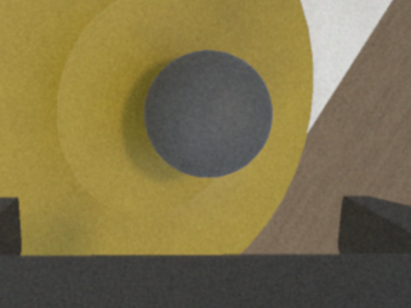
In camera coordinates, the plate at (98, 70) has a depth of 27.2 centimetres.
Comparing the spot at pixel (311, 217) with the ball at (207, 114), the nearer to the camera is the ball at (207, 114).
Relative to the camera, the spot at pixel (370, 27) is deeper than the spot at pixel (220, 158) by 13.9 centimetres.
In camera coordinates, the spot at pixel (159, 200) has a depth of 31.0 centimetres.
